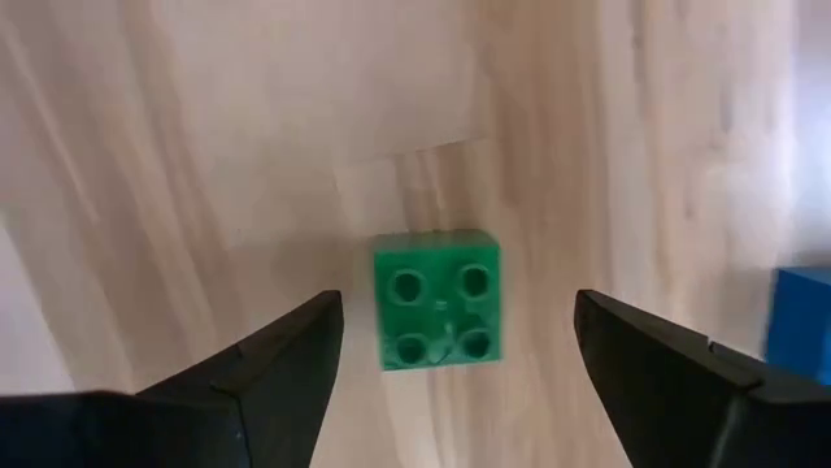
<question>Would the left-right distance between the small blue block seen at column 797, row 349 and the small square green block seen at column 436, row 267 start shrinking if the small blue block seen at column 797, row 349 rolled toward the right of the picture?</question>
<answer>No.</answer>
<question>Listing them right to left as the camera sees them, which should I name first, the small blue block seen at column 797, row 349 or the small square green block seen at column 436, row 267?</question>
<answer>The small blue block.</answer>
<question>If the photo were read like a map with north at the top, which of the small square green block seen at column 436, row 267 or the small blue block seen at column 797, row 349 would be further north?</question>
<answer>The small square green block.</answer>
